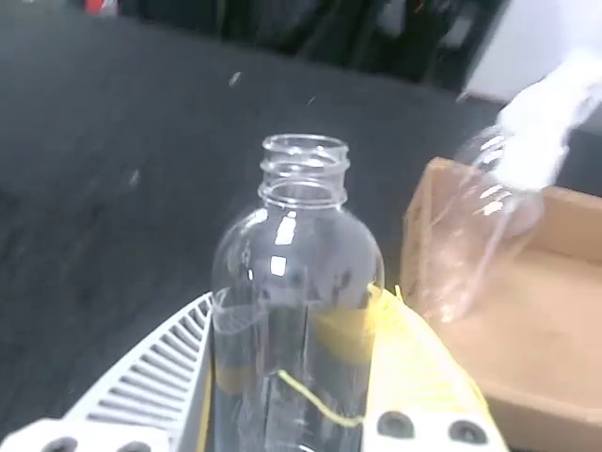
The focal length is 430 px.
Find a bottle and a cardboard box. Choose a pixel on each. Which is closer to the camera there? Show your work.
Bottle: pixel (297, 266), depth ≈ 9.5 cm
Cardboard box: pixel (528, 343), depth ≈ 26.5 cm
Comparison: 9.5 < 26.5
Closer to the camera: bottle
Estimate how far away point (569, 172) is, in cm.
38.8
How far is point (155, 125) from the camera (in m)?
0.366
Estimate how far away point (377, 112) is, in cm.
41.6
